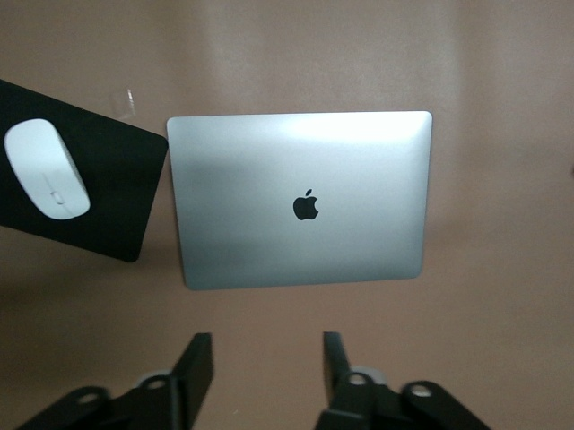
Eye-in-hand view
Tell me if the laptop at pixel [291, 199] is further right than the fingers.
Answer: yes
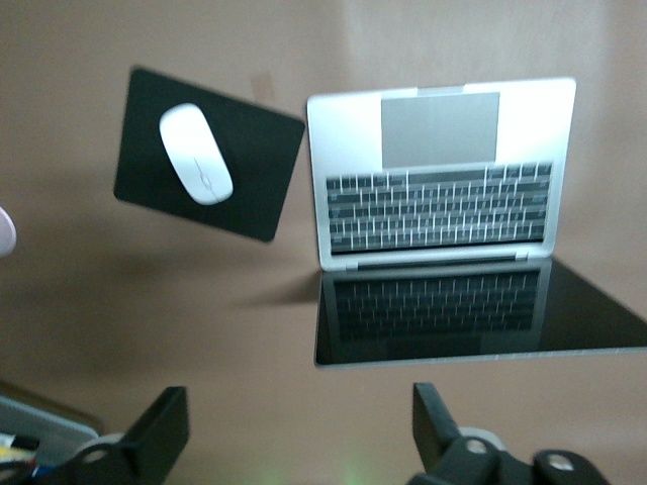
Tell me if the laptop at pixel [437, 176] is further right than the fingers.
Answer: yes
